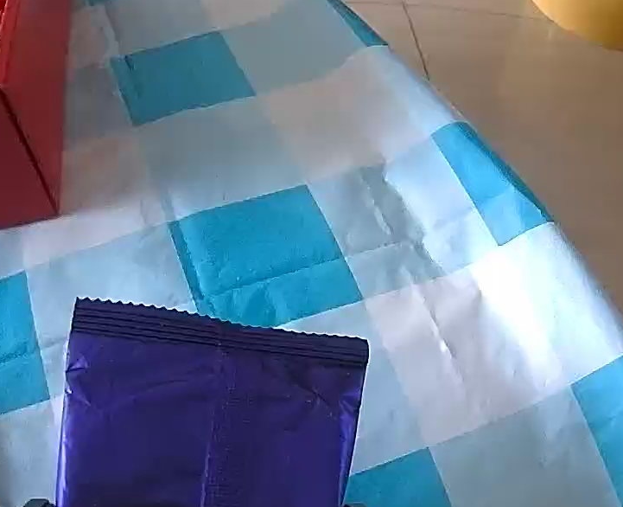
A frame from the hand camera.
Out of the spot at (416, 95) and the spot at (18, 321), the one further from the camera is the spot at (416, 95).
The distance from the camera to the spot at (298, 95) is 11.0 inches.
Checking the spot at (91, 420) against the spot at (481, 296), the farther from the camera turns out to be the spot at (481, 296).
Of the spot at (610, 259) and the spot at (119, 446), the one farther from the camera is the spot at (610, 259).
The spot at (298, 95) and the spot at (18, 321) sit about 6.0 inches from each other.
The straight-line distance between the spot at (610, 259) and the spot at (91, 420) is 23.7 inches.
